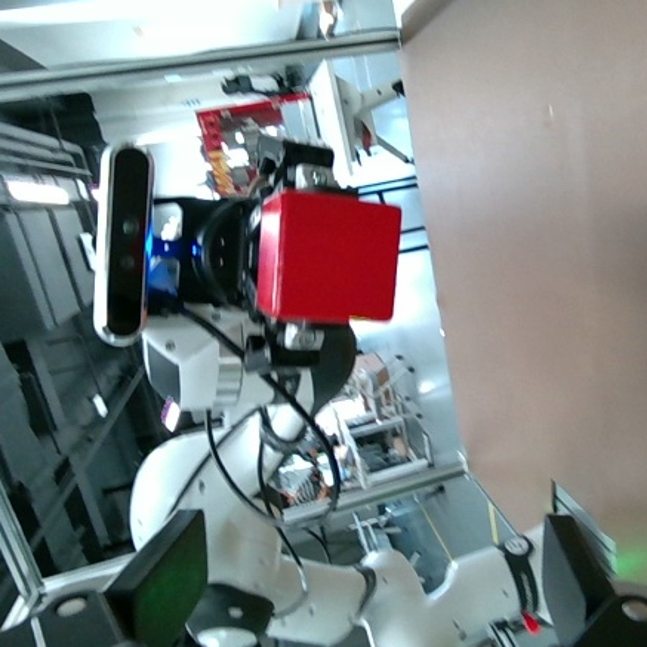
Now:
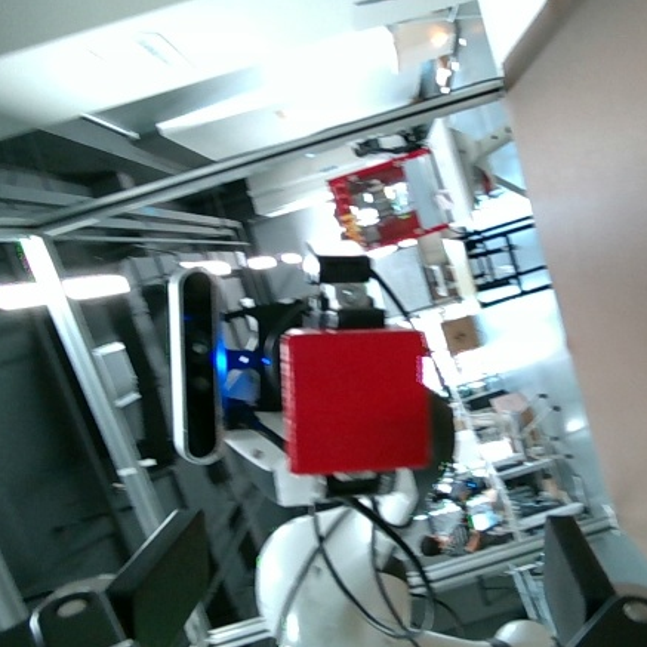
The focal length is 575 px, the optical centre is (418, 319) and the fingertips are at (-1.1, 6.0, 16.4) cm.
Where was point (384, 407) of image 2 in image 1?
[363, 267]
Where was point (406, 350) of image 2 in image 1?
[389, 220]
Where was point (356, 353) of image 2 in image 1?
[345, 215]
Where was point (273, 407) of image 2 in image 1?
[196, 297]
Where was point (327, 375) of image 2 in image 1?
[316, 231]
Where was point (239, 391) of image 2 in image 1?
[158, 280]
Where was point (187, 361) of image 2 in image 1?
[113, 239]
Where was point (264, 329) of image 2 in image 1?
[191, 220]
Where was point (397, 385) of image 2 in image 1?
[377, 250]
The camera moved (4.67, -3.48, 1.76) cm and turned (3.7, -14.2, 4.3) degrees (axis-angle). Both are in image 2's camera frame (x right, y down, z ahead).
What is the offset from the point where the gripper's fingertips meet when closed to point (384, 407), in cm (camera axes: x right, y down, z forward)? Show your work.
Same point in image 1: (363, 267)
Lens distortion: small
Corrected for the turn = (363, 267) rotated by (-3.7, 14.2, -4.3) degrees = (504, 303)
Shift in x = 504 - 384 = 120 px
Pixels from centre = 504 - 418 = 86 px
Depth = (focal length * move right - pixels from centre * move ahead) / shift = (575 * 4.67 - 86 * 1.76) / 120 = (2685.25 - 151.36) / 120 = 2533.89 / 120 = 21.1 cm
Right of the camera = (x - centre x) * depth / focal length = (384 - 418) * 21.1 / 575 = -1.2 cm
Down from the camera = (y - centre y) * depth / focal length = (407 - 319) * 21.1 / 575 = 3.2 cm
From the fingertips = (right, down, depth) - fingertips = (-1.2, 3.2, 21.1) - (-1.1, 6.0, 16.4) = (-0.1, -2.8, 4.7) cm
If I closed now, would that point be between the fingertips? no
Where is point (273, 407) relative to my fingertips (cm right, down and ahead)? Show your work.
Same point in image 1: (196, 297)
Lens distortion: small
Corrected for the turn = (196, 297) rotated by (-3.7, 14.2, -4.3) degrees = (349, 345)
Shift in x = 349 - 273 = 76 px
Pixels from centre = 349 - 418 = -69 px
Depth = (focal length * move right - pixels from centre * move ahead) / shift = (575 * 4.67 - (-69) * 1.76) / 76 = (2685.25 - (-121.44)) / 76 = 2806.69 / 76 = 36.9 cm
Right of the camera = (x - centre x) * depth / focal length = (273 - 418) * 36.9 / 575 = -9.3 cm
Down from the camera = (y - centre y) * depth / focal length = (407 - 319) * 36.9 / 575 = 5.6 cm
From the fingertips = (right, down, depth) - fingertips = (-9.3, 5.6, 36.9) - (-1.1, 6.0, 16.4) = (-8.2, -0.4, 20.5) cm
If I closed now, would that point be between the fingertips? no
